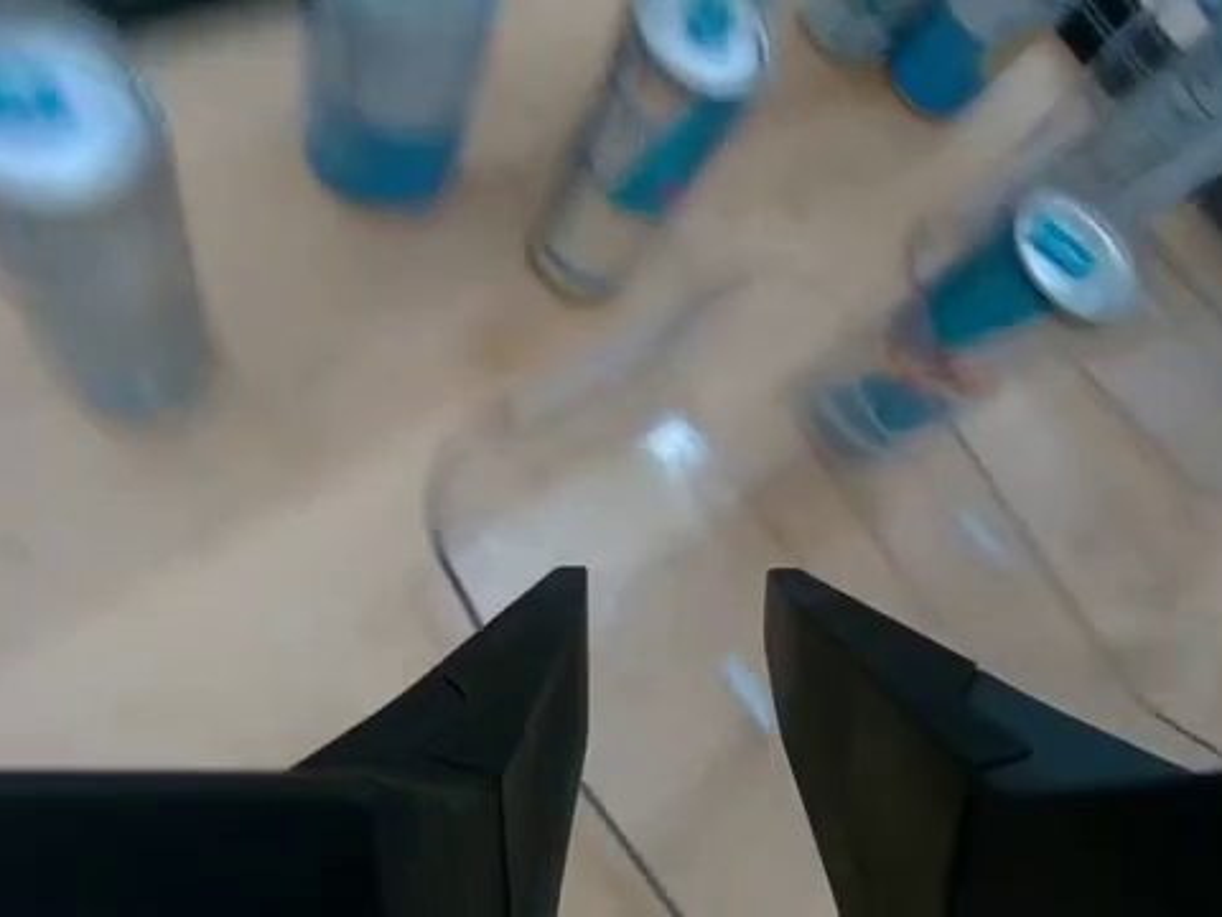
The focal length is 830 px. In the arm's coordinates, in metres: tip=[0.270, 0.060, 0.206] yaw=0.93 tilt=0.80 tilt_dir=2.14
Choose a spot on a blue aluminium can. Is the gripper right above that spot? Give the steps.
Blue aluminium can: at (393, 49)
Spot straight below the gripper: (440, 733)
Gap right in the picture ≈ -0.046 m
Gap up in the picture ≈ 0.208 m
Picture right, in the arm's axes = (cos(yaw), sin(yaw)) = (cos(0.93), sin(0.93)) = (0.598, 0.802)
Picture up, in the arm's axes = (-sin(yaw), cos(yaw)) = (-0.802, 0.598)
Move = gap right × picture right + gap up × picture up = -0.046 × (0.598, 0.802) + 0.208 × (-0.802, 0.598) = (-0.194, 0.087) m
Target = tip + move = (0.270, 0.060) + (-0.194, 0.087) = (0.076, 0.147) m
Length of the move = √((-0.194)² + 0.087²) = 0.213 m
Lined up (within 0.02 m)? 0.213 ≥ 0.02, so no
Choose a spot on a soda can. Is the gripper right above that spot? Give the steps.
Soda can: at (688, 72)
Spot straight below the gripper: (440, 733)
Gap right in the picture ≈ 0.042 m
Gap up in the picture ≈ 0.188 m
Picture right, in the arm's axes = (cos(yaw), sin(yaw)) = (cos(0.93), sin(0.93)) = (0.598, 0.802)
Picture up, in the arm's axes = (-sin(yaw), cos(yaw)) = (-0.802, 0.598)
Move = gap right × picture right + gap up × picture up = 0.042 × (0.598, 0.802) + 0.188 × (-0.802, 0.598) = (-0.126, 0.146) m
Target = tip + move = (0.270, 0.060) + (-0.126, 0.146) = (0.144, 0.206) m
Length of the move = √((-0.126)² + 0.146²) = 0.193 m
Lined up (within 0.02 m)? 0.193 ≥ 0.02, so no
